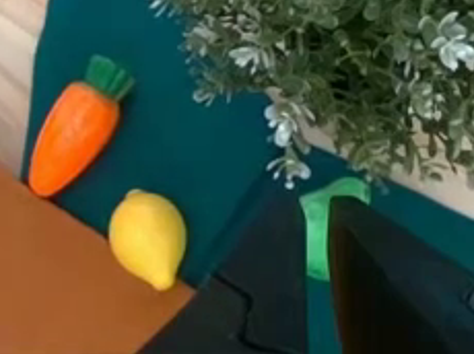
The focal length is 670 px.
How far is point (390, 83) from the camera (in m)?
0.275
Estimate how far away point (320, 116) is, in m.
0.276
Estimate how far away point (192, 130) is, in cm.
41.7
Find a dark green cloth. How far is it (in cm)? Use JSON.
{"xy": [130, 11], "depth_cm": 44.9}
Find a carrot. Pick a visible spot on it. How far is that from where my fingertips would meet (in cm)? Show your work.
Where the fingertips would meet: pixel (301, 222), depth: about 10.9 cm
Carrot: pixel (71, 130), depth: about 39.9 cm
Forward = object depth - fingertip depth = 39.9 - 10.9 = 29.0 cm
Right of the fingertips: about -10.9 cm
Down from the fingertips: about -0.6 cm
Straight-line distance = sqrt(forward^2 + right^2 + down^2) = sqrt(29.0^2 + (-10.9)^2 + (-0.6)^2) = 31.0 cm
